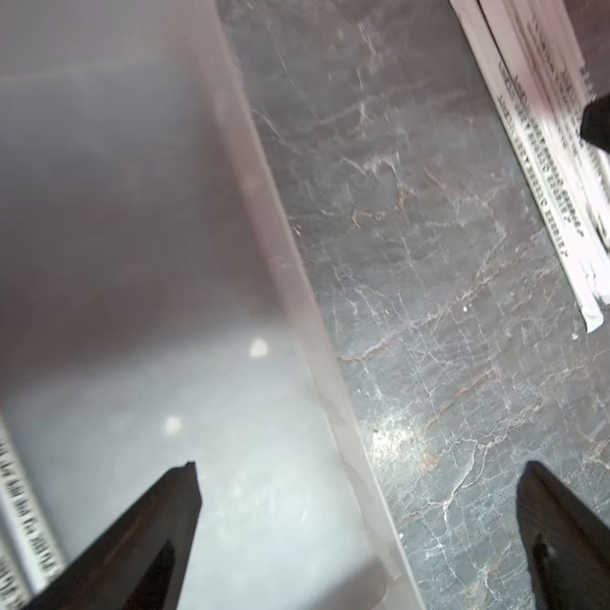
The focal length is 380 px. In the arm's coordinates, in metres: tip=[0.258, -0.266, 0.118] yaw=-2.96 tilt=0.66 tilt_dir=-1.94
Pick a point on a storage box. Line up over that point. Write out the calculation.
Storage box: at (78, 135)
Going straight down, the gripper lands at: (276, 391)
Gap right in the image ≈ -0.088 m
Gap up in the image ≈ 0.110 m
Image right, in the arm's axes = (cos(yaw), sin(yaw)) = (cos(-2.96), sin(-2.96)) = (-0.984, -0.181)
Image up, in the arm's axes = (-sin(yaw), cos(yaw)) = (0.181, -0.984)
Move = gap right × image right + gap up × image up = -0.088 × (-0.984, -0.181) + 0.110 × (0.181, -0.984) = (0.107, -0.092) m
New position = tip + move = (0.258, -0.266) + (0.107, -0.092) = (0.365, -0.358) m
Distance to move = √(0.107² + (-0.092)²) = 0.141 m
Lined up before the move (within 0.02 m)? 0.141 ≥ 0.02, so no
